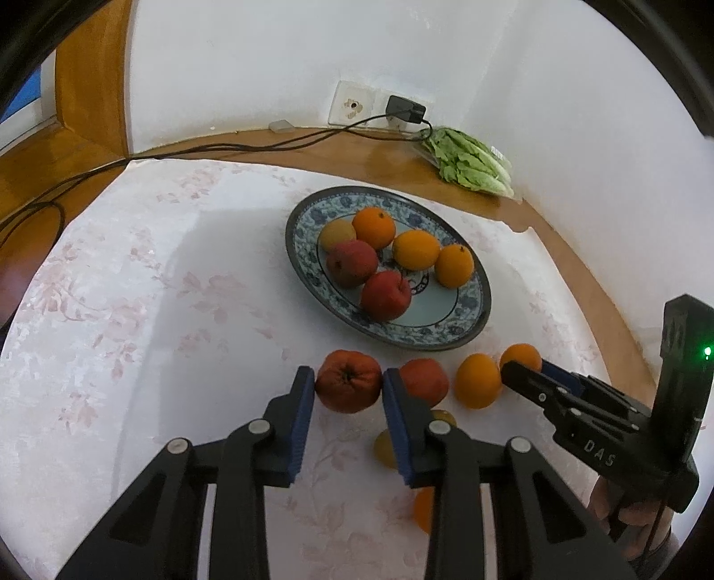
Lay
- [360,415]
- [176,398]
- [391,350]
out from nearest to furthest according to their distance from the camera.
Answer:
1. [176,398]
2. [360,415]
3. [391,350]

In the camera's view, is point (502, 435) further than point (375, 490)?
Yes

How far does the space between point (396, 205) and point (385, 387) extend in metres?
0.204

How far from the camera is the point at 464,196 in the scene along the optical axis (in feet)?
1.256

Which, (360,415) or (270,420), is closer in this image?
(270,420)

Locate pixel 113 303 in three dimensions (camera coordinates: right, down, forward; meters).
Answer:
(-0.150, -0.001, 0.131)

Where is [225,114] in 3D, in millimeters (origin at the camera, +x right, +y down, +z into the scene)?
(-173, -273, 298)

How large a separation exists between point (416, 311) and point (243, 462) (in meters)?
0.157

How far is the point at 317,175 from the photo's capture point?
290 millimetres

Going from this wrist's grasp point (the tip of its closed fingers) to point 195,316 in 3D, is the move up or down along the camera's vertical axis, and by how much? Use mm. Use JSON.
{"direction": "up", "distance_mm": 28}

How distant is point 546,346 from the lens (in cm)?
22.1

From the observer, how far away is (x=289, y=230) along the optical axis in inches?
7.26

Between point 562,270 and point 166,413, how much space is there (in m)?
0.549

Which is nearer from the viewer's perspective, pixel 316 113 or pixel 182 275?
pixel 182 275

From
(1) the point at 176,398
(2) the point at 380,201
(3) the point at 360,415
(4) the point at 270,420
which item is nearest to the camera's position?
(4) the point at 270,420

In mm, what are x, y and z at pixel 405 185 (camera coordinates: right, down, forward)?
(80, -160, 339)

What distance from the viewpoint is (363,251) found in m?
0.170

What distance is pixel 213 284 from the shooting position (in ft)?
0.536

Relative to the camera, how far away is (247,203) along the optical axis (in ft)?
0.740

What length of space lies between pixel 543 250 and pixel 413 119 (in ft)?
1.050

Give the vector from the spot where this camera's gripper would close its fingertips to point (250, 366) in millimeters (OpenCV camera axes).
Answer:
(-52, -1, 10)

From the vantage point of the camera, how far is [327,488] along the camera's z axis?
11.4 centimetres

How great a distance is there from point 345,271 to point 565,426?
0.158m

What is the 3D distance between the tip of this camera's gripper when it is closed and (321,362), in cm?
2.8

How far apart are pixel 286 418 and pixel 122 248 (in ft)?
0.609

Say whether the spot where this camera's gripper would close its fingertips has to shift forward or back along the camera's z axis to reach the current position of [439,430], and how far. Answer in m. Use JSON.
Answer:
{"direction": "back", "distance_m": 0.056}

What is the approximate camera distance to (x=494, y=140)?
1.729 feet
